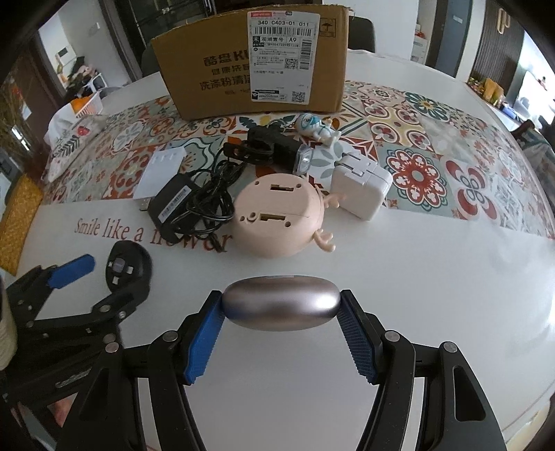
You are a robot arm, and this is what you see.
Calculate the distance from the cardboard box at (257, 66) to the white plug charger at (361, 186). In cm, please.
18.3 cm.
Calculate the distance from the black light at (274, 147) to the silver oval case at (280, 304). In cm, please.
14.8 cm.
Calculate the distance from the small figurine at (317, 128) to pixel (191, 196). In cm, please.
14.9 cm.
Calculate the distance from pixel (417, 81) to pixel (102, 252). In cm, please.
67.2 cm.
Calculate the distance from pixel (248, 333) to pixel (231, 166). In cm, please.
15.4 cm.
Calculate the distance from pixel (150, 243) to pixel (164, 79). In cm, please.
22.1 cm.
